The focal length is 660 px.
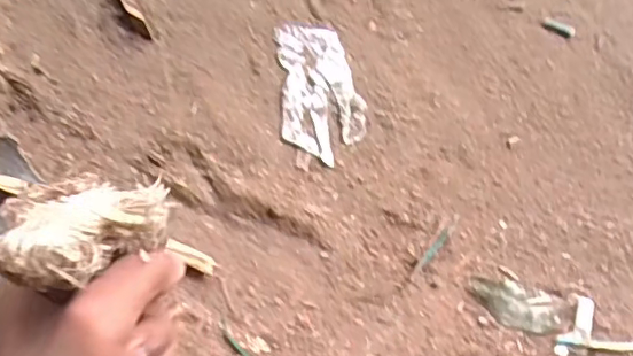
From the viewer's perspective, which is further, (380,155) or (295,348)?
(380,155)

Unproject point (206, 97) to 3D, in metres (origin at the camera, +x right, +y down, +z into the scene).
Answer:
(-0.088, -0.065, 0.531)

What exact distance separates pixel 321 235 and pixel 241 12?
215 millimetres

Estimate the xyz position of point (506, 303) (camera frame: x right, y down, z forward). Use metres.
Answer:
(0.134, 0.088, 0.465)

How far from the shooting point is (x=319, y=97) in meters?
0.53

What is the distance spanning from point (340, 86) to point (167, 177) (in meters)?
0.16

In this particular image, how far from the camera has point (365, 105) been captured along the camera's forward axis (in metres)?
0.53

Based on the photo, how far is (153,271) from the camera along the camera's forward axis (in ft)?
0.79

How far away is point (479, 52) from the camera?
0.55 m

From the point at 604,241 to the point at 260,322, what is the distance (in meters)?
0.26

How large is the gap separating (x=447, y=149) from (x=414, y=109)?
4.4 centimetres

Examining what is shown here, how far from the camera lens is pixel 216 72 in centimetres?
54.2

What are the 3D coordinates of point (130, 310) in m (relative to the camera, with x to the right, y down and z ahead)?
(-0.065, 0.046, 0.229)

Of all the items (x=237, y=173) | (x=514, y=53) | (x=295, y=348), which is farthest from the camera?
(x=514, y=53)

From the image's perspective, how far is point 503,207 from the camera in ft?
1.64

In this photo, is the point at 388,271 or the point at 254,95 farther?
the point at 254,95

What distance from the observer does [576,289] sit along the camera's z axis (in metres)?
0.47

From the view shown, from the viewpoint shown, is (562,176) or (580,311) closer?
(580,311)

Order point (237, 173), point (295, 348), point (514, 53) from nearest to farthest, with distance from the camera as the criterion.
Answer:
point (295, 348) → point (237, 173) → point (514, 53)

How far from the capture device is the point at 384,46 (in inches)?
21.88

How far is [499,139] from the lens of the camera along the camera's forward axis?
0.52 m

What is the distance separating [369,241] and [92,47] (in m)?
0.28

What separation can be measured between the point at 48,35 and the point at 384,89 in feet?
0.93
